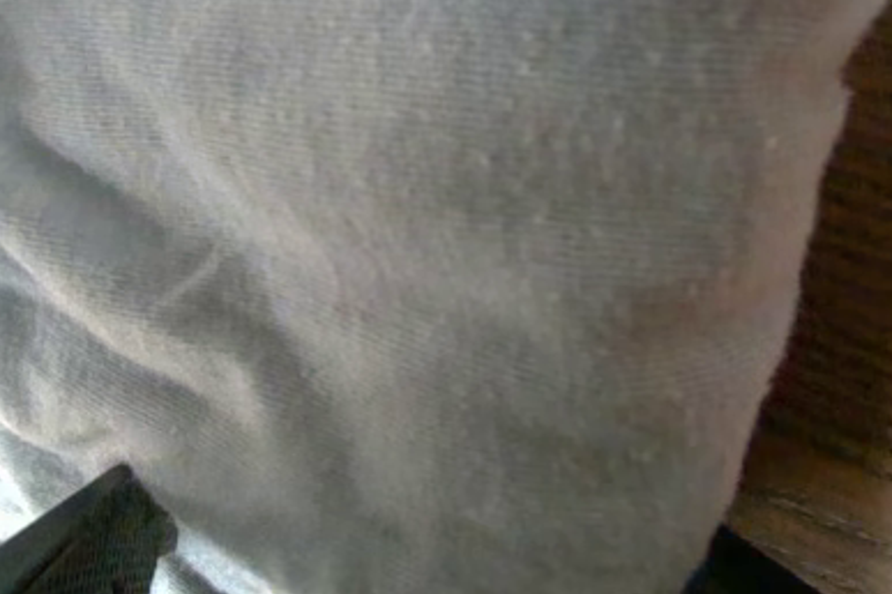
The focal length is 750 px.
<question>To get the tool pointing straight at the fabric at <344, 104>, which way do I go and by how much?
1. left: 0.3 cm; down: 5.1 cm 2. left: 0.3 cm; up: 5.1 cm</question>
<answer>2</answer>
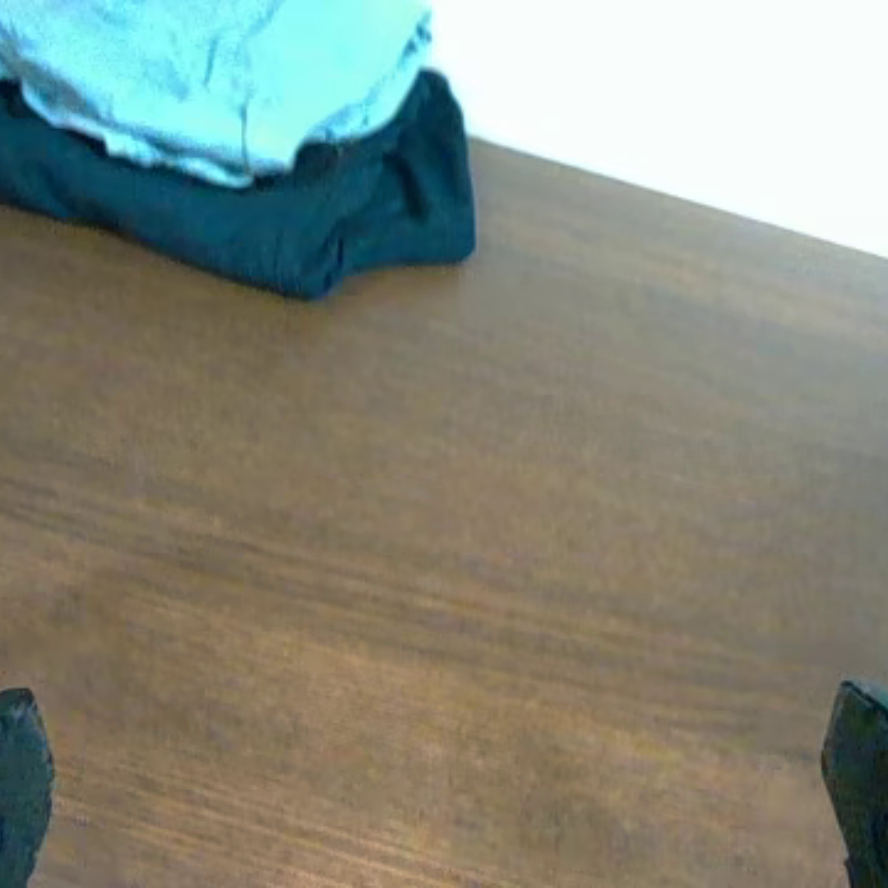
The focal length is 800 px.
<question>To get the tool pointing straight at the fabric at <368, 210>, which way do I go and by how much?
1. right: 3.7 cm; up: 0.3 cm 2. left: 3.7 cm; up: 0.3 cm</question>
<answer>2</answer>
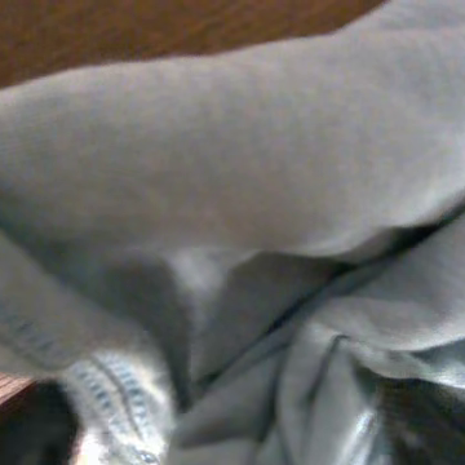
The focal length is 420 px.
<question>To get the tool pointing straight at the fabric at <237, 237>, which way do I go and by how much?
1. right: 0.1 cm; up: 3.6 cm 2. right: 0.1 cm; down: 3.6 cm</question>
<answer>1</answer>
